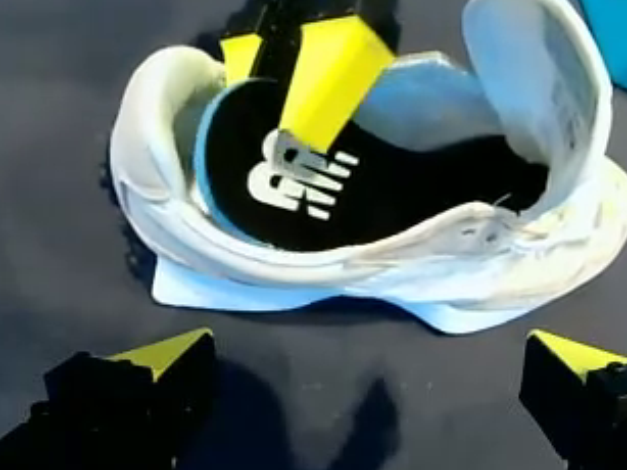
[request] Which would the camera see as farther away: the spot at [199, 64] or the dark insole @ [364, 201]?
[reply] From the camera's viewpoint, the farther of the spot at [199, 64] and the dark insole @ [364, 201] is the dark insole @ [364, 201].
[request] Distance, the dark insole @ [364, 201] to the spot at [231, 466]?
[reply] The distance separating the dark insole @ [364, 201] and the spot at [231, 466] is roughly 146 mm.
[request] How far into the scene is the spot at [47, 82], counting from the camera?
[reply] From the lens, the spot at [47, 82] is about 227 mm away.
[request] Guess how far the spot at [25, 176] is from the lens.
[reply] The z-distance from the camera to the spot at [25, 176] is 210 mm.
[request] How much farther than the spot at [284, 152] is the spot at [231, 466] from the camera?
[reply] The extra depth of the spot at [231, 466] over the spot at [284, 152] is 48 mm.
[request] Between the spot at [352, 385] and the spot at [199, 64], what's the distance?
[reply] Measured in 3D, the distance from the spot at [352, 385] to the spot at [199, 64] is 166 mm.
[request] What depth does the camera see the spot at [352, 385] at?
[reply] The spot at [352, 385] has a depth from the camera of 213 mm.
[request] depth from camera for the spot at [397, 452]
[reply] In this image, the depth of the spot at [397, 452] is roughly 205 mm.
